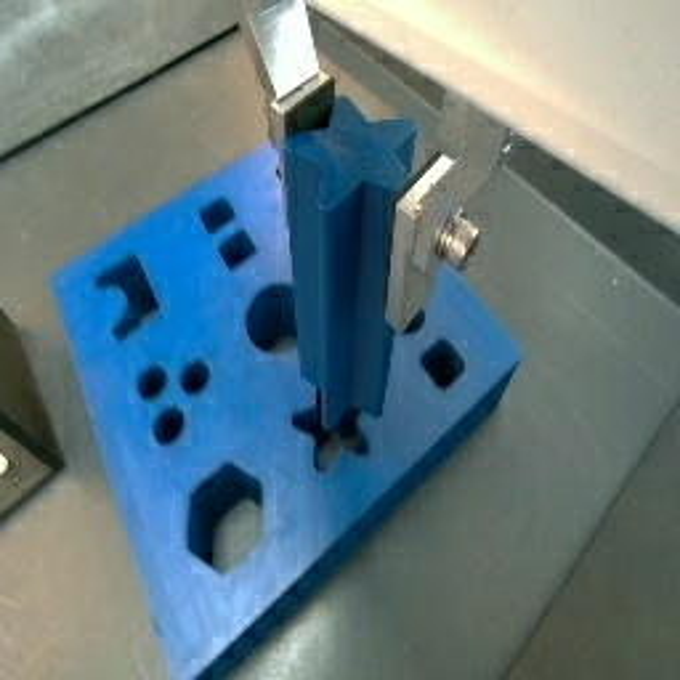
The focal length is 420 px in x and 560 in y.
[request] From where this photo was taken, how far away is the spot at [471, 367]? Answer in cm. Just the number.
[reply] 24.9
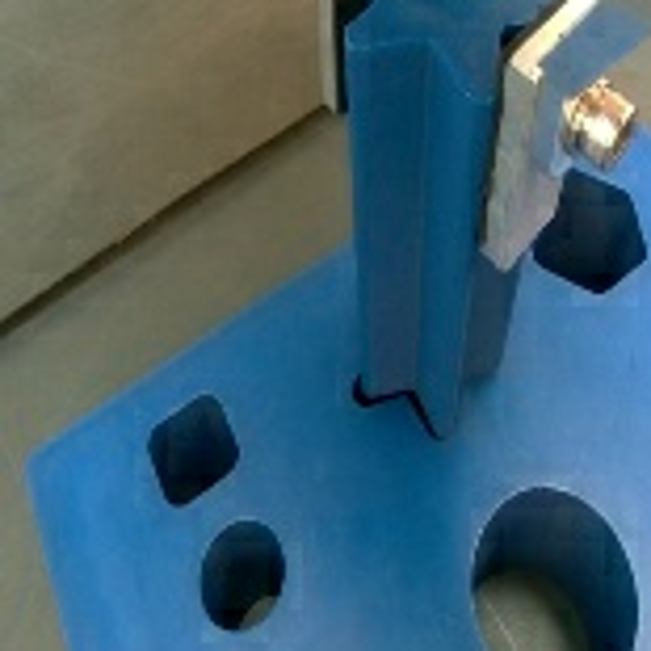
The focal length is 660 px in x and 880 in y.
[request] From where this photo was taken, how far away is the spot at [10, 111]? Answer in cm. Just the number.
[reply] 26.9
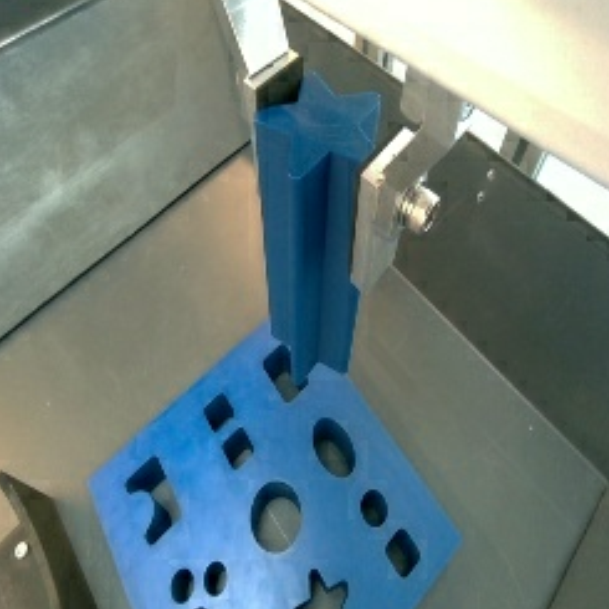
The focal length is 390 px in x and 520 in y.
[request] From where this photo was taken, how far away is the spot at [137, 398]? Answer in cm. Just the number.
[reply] 42.3
